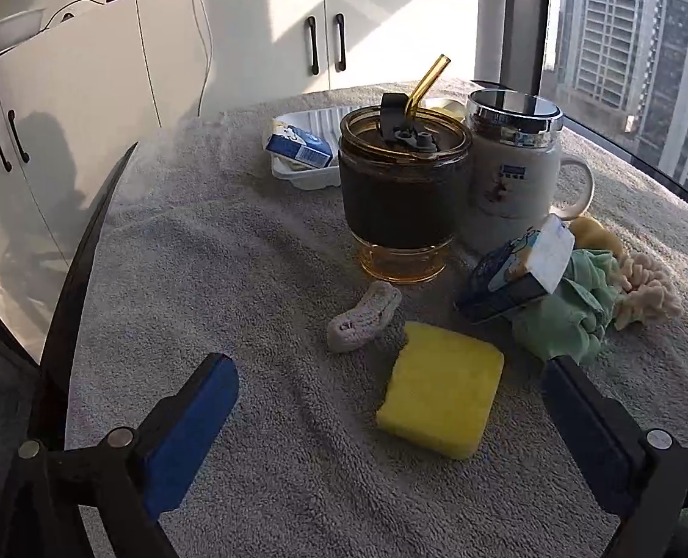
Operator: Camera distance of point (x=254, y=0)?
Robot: Approx. 0.583m.
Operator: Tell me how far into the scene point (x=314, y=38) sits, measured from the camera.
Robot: Approx. 0.666m.
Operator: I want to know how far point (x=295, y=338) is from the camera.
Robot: Approx. 0.243m.
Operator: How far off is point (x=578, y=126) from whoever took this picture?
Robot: Approx. 0.522m.
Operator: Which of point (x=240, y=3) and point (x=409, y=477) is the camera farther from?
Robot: Point (x=240, y=3).
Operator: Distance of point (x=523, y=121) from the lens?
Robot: Approx. 0.214m.
